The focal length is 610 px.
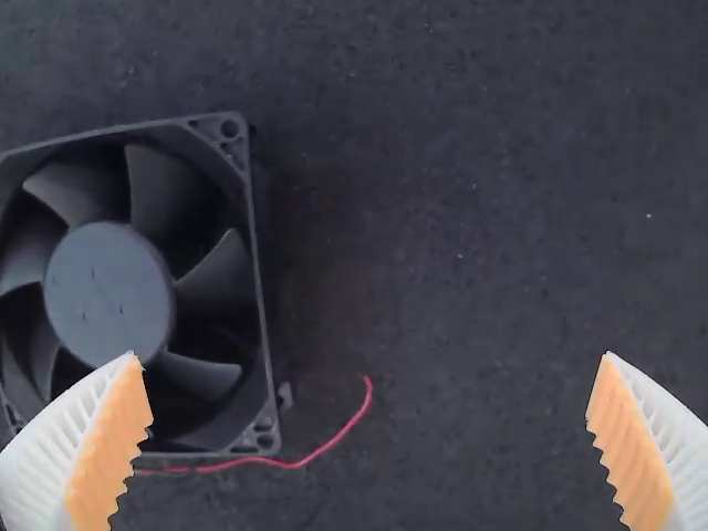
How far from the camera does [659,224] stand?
0.177 metres

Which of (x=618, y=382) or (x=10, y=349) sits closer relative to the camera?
(x=618, y=382)

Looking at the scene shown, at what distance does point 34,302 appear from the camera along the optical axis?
0.156 meters

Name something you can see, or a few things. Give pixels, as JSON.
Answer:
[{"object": "thin red wire", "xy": [333, 444]}]

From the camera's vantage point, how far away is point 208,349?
6.29 inches

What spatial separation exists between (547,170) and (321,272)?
0.074 metres

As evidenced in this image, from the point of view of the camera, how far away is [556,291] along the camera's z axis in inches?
7.13

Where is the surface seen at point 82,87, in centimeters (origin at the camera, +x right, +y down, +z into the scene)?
(-9.0, -6.2, 16.8)

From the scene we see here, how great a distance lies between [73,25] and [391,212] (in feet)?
0.407

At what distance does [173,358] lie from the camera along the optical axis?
0.156 m

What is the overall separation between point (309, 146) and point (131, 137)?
2.10 inches

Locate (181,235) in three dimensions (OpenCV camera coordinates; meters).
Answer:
(-0.047, -0.012, 0.154)

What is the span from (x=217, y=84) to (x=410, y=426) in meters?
0.122

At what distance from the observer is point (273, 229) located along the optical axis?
0.178 m

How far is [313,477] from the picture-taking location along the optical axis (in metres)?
0.193

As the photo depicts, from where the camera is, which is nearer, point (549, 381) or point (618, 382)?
point (618, 382)

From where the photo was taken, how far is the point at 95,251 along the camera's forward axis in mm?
149
